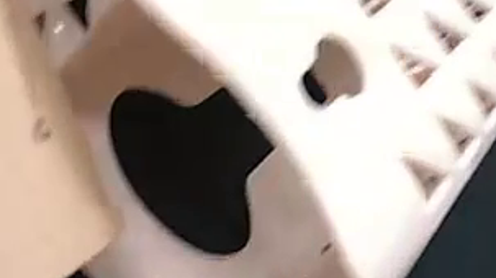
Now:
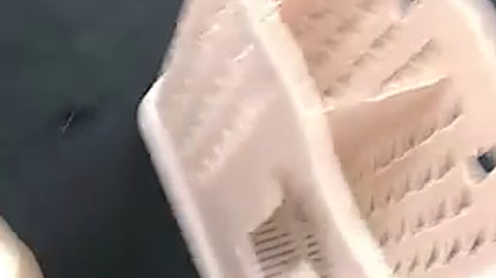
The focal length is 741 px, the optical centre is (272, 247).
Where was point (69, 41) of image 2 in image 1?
out of view
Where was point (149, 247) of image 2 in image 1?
out of view
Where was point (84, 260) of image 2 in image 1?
out of view
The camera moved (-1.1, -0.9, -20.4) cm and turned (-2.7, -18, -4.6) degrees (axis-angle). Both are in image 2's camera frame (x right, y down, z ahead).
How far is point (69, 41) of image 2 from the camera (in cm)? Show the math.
Match in image 1: out of view, so can't triangulate
Depth ≈ 35.2 cm
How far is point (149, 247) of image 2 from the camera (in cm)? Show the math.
Match in image 1: out of view, so can't triangulate
Depth ≈ 34.7 cm
